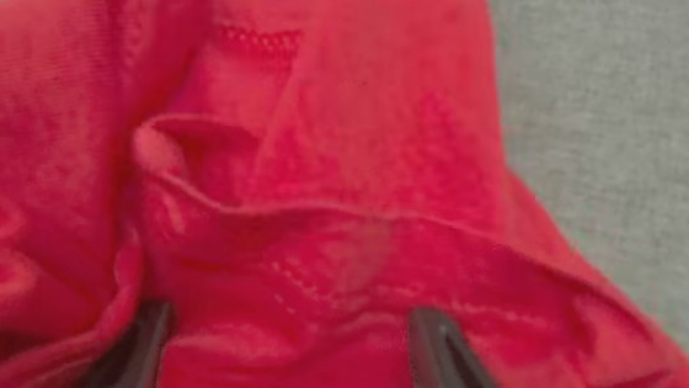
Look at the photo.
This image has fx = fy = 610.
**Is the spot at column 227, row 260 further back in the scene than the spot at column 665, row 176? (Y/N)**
N

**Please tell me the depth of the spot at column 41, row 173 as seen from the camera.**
9.2 centimeters

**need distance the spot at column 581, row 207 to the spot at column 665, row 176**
2.0 centimeters

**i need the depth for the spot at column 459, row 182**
10.7 centimeters

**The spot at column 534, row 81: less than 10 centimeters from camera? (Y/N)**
N

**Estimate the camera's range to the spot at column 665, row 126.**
14.4 centimeters

